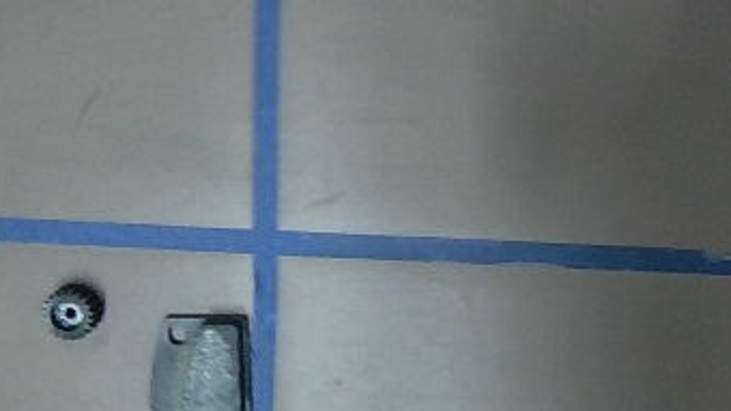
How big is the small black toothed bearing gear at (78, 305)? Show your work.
Actual span ≈ 2.3 cm
Endpoints: (54, 330), (95, 289)
Span in pixels = √((95 − 54)² + (330 − 289)²) = 58 px
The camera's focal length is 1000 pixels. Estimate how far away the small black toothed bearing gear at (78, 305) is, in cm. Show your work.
Depth = focal length × actual span ÷ span in pixels = 1000 × 2.3 ÷ 58 = 39.7 cm
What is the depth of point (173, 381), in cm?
40.7
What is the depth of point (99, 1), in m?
0.378
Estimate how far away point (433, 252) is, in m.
0.399
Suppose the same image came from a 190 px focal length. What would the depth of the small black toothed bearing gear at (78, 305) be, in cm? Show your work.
Depth = focal length × actual span ÷ span in pixels = 190 × 2.3 ÷ 58 = 7.5 cm
